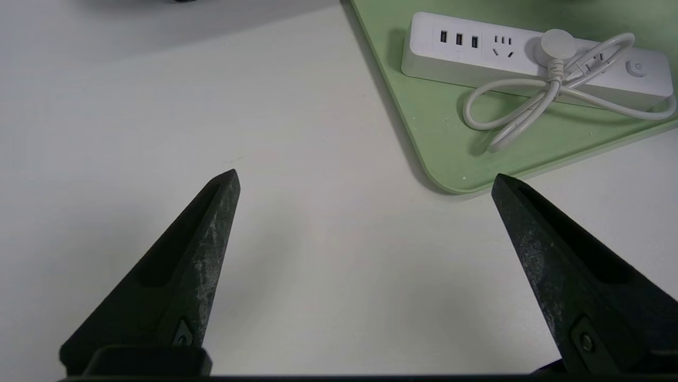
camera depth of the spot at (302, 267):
26.9 cm
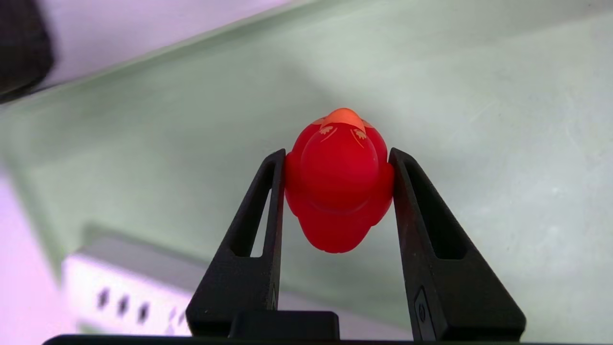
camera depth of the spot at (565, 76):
14.4 cm
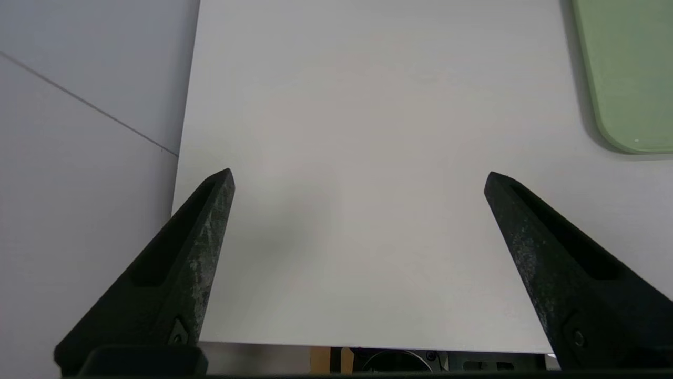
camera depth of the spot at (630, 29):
33.1 cm
